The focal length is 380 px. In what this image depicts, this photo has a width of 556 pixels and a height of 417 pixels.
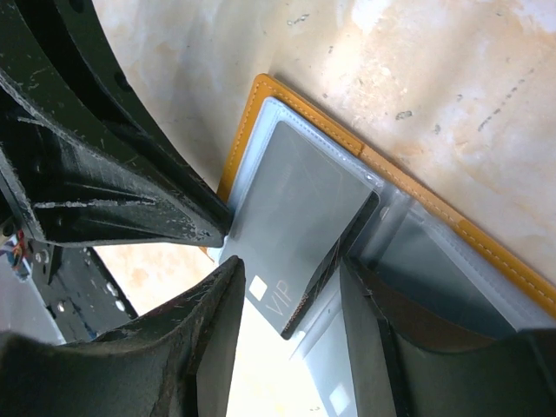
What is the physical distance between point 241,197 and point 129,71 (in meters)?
0.127

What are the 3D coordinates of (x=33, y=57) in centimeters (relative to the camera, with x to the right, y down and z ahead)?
(-8.3, -5.1, 13.3)

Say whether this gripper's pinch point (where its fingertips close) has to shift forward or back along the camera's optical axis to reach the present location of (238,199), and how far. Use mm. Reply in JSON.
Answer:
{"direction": "forward", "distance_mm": 38}

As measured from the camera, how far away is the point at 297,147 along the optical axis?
0.159 metres

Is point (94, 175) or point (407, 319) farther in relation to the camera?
point (94, 175)

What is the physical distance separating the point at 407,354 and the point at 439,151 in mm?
83

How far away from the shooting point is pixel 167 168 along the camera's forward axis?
6.84 inches

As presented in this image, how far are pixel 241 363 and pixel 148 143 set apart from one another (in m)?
0.128

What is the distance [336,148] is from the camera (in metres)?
0.146

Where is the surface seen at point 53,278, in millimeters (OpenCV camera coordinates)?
(-215, 67, 372)

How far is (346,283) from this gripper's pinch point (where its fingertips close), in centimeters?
2.5

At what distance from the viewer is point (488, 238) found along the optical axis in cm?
11.6

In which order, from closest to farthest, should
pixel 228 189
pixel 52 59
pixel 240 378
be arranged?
pixel 52 59
pixel 228 189
pixel 240 378

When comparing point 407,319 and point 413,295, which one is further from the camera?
point 413,295

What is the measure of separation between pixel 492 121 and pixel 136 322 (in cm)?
11.4

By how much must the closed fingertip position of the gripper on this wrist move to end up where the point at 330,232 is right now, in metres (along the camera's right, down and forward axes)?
(0.015, -0.012, 0.005)

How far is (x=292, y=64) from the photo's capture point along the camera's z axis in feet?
0.524

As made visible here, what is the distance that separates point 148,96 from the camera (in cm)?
23.5

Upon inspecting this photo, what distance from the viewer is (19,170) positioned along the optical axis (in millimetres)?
151

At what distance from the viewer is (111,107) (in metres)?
0.166

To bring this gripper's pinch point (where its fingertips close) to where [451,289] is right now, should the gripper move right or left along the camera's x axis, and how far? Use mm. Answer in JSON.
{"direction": "right", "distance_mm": 53}

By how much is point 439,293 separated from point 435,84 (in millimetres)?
71

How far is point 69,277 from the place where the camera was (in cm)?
35.4

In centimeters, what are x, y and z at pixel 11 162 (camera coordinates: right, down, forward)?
(-10.0, -1.7, 14.7)

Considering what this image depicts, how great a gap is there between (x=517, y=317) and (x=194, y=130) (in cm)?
17.3

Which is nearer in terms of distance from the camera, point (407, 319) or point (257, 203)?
point (407, 319)

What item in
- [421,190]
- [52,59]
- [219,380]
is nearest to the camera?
[219,380]
